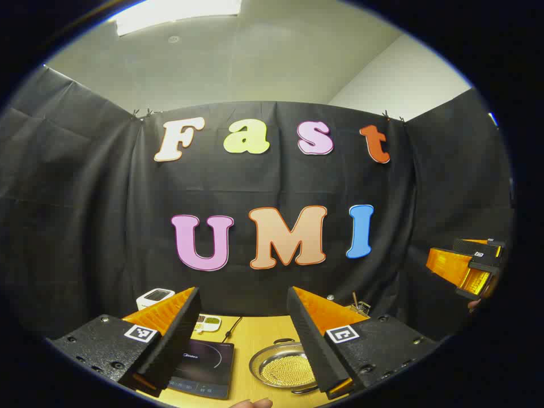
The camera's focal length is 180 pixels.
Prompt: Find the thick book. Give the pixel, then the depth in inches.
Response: I can't see the thick book here.

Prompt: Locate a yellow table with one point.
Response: (x=259, y=339)

